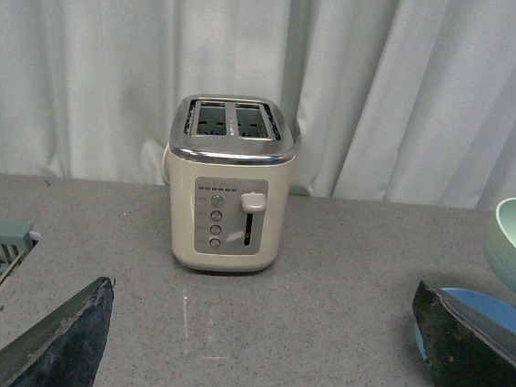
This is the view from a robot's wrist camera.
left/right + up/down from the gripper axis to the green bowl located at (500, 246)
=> right: 0.263m, down: 0.131m
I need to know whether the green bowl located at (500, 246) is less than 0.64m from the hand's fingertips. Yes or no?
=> yes
